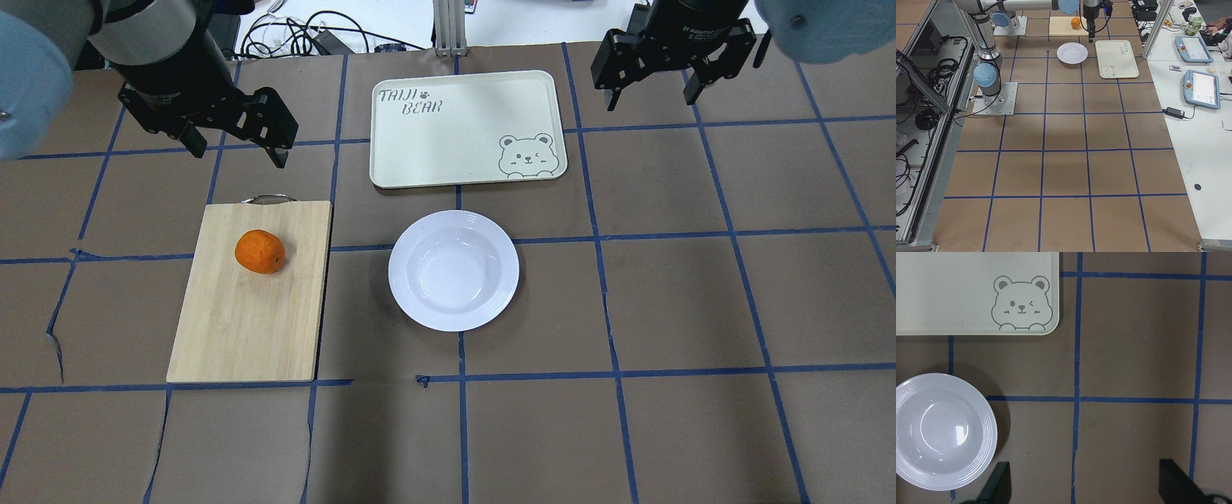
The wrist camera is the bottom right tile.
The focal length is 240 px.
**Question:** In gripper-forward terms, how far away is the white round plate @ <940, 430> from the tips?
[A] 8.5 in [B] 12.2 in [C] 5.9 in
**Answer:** B

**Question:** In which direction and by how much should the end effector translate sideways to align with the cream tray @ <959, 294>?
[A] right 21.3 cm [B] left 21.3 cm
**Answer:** B

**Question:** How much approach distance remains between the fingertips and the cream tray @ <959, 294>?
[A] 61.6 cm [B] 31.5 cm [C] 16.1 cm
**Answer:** B

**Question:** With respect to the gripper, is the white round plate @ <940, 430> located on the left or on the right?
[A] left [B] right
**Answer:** A

